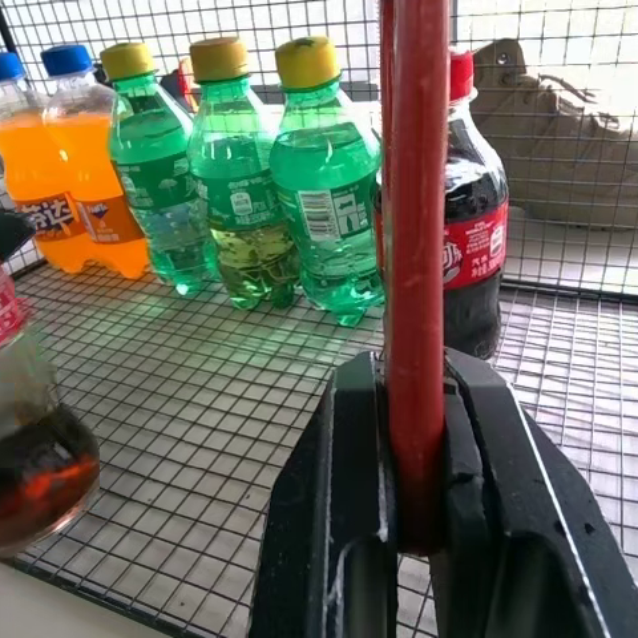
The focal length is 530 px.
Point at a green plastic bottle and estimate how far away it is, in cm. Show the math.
Pixel: (326, 153)
Opposite edges: (321, 37), (329, 309)
Size in the image = √((329 − 321)² + (309 − 37)²) = 272 px
Physical size ≈ 14.6 cm
Distance from the camera = focal length × physical size / size in the image = 530 × 14.6 / 272 = 28.4 cm
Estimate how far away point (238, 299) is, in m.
0.344
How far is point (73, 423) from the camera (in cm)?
20.1
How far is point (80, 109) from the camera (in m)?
0.352
